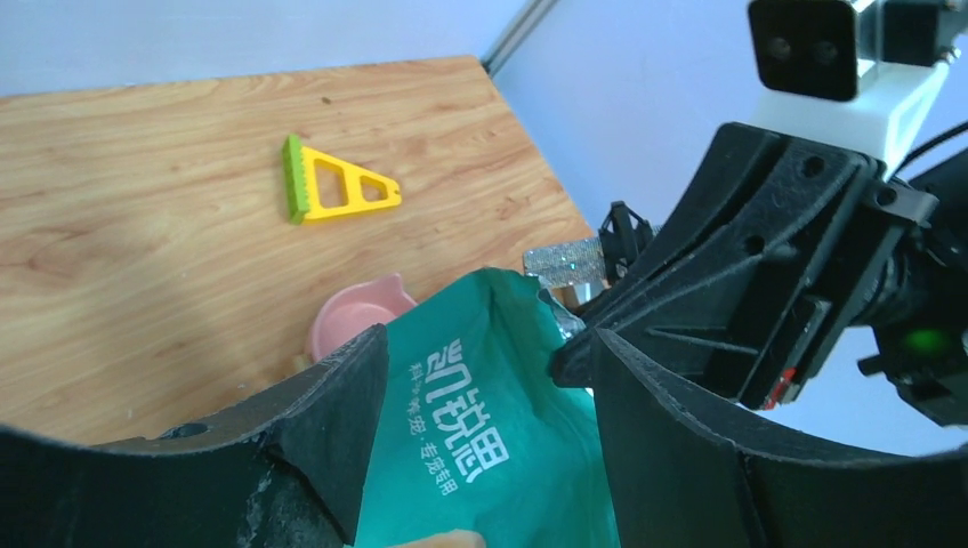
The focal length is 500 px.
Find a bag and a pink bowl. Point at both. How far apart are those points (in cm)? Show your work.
Bag: at (485, 462), depth ≈ 17.8 cm
Pink bowl: at (371, 303), depth ≈ 51.0 cm
Difference across the image ≈ 12.9 cm
Depth difference = 51.0 - 17.8 = 33.2 cm
Distance = sqrt(difference across the image^2 + depth difference^2) = sqrt(12.9^2 + 33.2^2) = 35.6 cm
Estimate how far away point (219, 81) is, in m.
0.544
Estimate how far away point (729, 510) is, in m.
0.064
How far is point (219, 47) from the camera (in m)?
0.510
